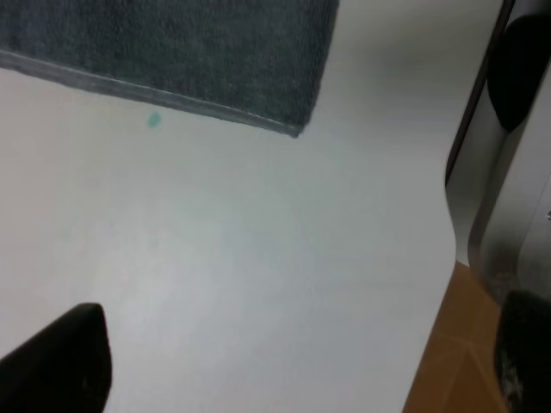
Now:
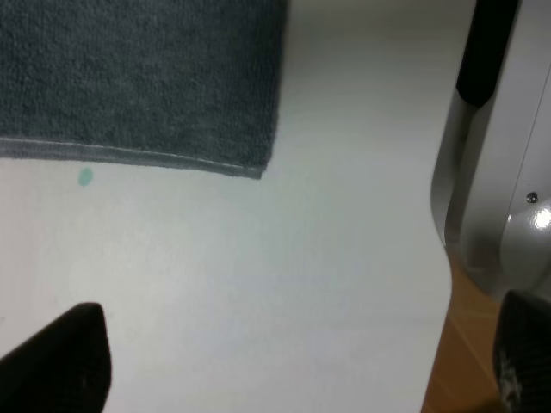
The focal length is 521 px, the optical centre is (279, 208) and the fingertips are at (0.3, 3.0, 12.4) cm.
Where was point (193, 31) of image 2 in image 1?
[258, 6]
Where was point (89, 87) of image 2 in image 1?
[169, 43]
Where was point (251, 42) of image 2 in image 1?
[304, 19]
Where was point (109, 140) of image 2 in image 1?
[178, 88]
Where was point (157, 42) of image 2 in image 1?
[228, 12]
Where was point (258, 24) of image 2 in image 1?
[312, 5]
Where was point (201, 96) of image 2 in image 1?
[257, 61]
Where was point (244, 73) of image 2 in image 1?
[295, 45]
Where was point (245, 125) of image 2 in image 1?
[290, 88]
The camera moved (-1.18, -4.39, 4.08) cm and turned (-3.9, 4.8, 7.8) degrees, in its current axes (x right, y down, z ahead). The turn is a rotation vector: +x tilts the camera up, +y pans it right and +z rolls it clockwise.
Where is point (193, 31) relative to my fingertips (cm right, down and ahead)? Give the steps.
Same point in image 1: (258, 6)
Lens distortion: small
Without the rotation = (258, 6) rotated by (3.9, -4.8, -7.8) degrees = (182, -30)
Disparity in y = -30 - 31 = -61 px
Pixels from centre = -30 - 208 = -238 px
Depth = (focal length * move down - pixels from centre * move ahead) / disparity = (521 * (-4.39) - (-238) * 4.08) / (-61) = (-2287.19 - (-971.04)) / (-61) = -1316.15 / (-61) = 21.6 cm
Right of the camera = (x - centre x) * depth / focal length = (193 - 279) * 21.6 / 521 = -3.6 cm
Down from the camera = (y - centre y) * depth / focal length = (31 - 208) * 21.6 / 521 = -7.3 cm
From the fingertips = (right, down, depth) - fingertips = (-3.6, -7.3, 21.6) - (0.3, 3.0, 12.4) = (-3.9, -10.3, 9.2) cm
Between the fingers? no
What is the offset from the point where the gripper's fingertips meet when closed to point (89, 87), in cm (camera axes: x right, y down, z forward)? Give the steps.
Same point in image 1: (169, 43)
Lens distortion: small
Without the rotation = (169, 43) rotated by (3.9, -4.8, -7.8) degrees = (94, 19)
Disparity in y = 19 - 87 = -68 px
Pixels from centre = 19 - 208 = -189 px
Depth = (focal length * move down - pixels from centre * move ahead) / disparity = (521 * (-4.39) - (-189) * 4.08) / (-68) = (-2287.19 - (-771.12)) / (-68) = -1516.07 / (-68) = 22.3 cm
Right of the camera = (x - centre x) * depth / focal length = (89 - 279) * 22.3 / 521 = -8.1 cm
Down from the camera = (y - centre y) * depth / focal length = (87 - 208) * 22.3 / 521 = -5.2 cm
From the fingertips = (right, down, depth) - fingertips = (-8.1, -5.2, 22.3) - (0.3, 3.0, 12.4) = (-8.4, -8.2, 9.9) cm
Between the fingers? no
